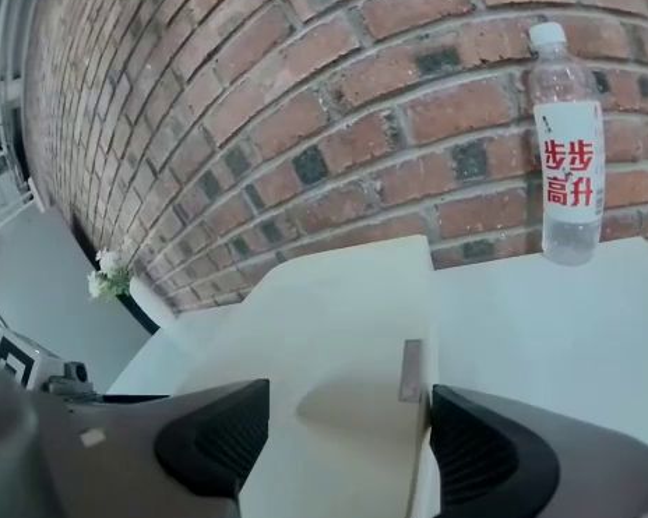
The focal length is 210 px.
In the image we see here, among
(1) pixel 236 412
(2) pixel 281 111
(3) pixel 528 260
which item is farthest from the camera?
(2) pixel 281 111

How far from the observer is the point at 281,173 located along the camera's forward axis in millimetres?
281

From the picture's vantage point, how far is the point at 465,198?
0.210 metres

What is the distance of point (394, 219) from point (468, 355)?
0.179 meters

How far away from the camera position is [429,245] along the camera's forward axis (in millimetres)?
257

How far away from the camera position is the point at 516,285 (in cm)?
17.0

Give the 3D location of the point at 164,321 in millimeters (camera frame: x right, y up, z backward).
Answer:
(-561, -200, -632)

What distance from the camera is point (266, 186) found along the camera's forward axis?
0.300 m

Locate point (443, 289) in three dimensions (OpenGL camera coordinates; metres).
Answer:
(0.141, -0.034, -0.223)

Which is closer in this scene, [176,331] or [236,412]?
[236,412]

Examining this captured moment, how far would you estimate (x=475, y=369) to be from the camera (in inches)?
5.23

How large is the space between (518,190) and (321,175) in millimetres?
235

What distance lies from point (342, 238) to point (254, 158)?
6.54 inches

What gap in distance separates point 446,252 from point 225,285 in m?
0.464

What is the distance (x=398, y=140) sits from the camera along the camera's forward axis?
0.208m

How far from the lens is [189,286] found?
56.5cm

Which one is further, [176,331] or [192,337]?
[176,331]

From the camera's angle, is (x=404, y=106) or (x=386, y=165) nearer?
(x=404, y=106)

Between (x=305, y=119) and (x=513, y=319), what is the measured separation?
30.8cm

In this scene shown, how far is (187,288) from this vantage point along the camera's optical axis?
0.573 m

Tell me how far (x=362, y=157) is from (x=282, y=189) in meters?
0.119

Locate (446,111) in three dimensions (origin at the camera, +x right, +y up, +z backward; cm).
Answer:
(11.7, 15.5, -17.3)

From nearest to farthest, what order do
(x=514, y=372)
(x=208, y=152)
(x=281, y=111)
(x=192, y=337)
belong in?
(x=514, y=372) → (x=281, y=111) → (x=208, y=152) → (x=192, y=337)
